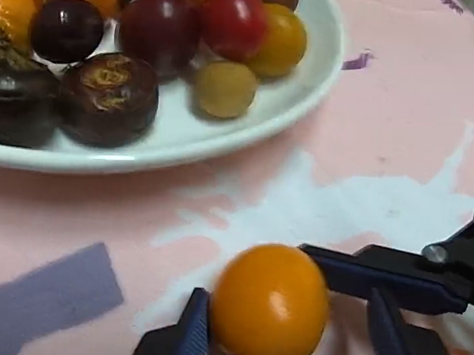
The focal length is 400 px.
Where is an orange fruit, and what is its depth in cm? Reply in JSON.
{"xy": [269, 302], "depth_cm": 10.6}
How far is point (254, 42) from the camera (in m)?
0.152
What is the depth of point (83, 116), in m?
0.119
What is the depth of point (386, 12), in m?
0.312
